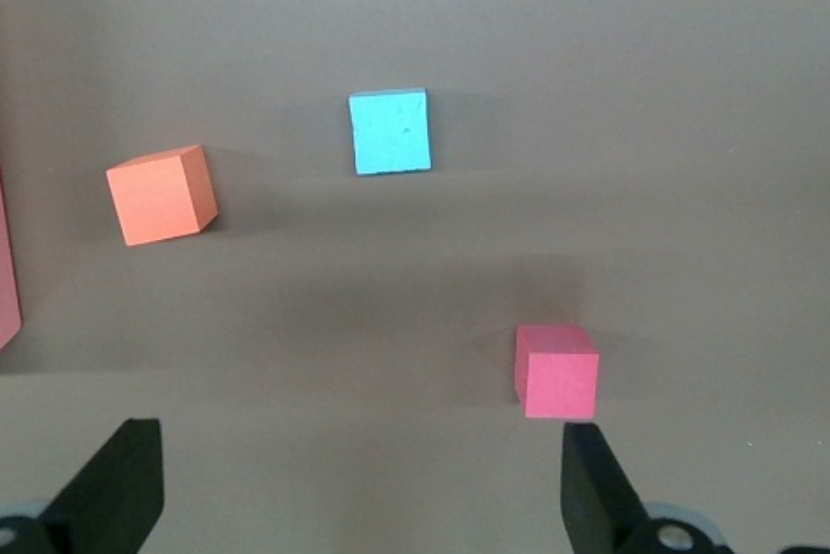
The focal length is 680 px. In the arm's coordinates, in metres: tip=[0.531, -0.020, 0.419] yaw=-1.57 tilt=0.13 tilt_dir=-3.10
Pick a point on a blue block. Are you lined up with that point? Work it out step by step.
Blue block: pixel (389, 120)
Where the gripper would land: (392, 157)
Gap right in the image ~ -0.001 m
Gap up in the image ~ 0.029 m
Image right, in the arm's axes = (cos(yaw), sin(yaw)) = (cos(-1.57), sin(-1.57)) = (0.001, -1.000)
Image up, in the arm's axes = (-sin(yaw), cos(yaw)) = (1.000, 0.001)
Move = gap right * image right + gap up * image up = -0.001 * (0.001, -1.000) + 0.029 * (1.000, 0.001) = (0.029, 0.001) m
New position = tip + move = (0.531, -0.020) + (0.029, 0.001) = (0.560, -0.019) m
Length of the move = sqrt(0.029**2 + 0.001**2) = 0.029 m
Lined up (within 0.02 m)? 0.029 >= 0.02, so no
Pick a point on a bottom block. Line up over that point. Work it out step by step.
Bottom block: pixel (555, 356)
Where the gripper would land: (392, 157)
Gap right in the image ~ 0.131 m
Gap up in the image ~ -0.168 m
Image right, in the arm's axes = (cos(yaw), sin(yaw)) = (cos(-1.57), sin(-1.57)) = (0.001, -1.000)
Image up, in the arm's axes = (-sin(yaw), cos(yaw)) = (1.000, 0.001)
Move = gap right * image right + gap up * image up = 0.131 * (0.001, -1.000) + (-0.168) * (1.000, 0.001) = (-0.168, -0.131) m
New position = tip + move = (0.531, -0.020) + (-0.168, -0.131) = (0.363, -0.151) m
Length of the move = sqrt((-0.168)**2 + (-0.131)**2) = 0.213 m
Lined up to begin with (within 0.02 m)? 0.213 >= 0.02, so no
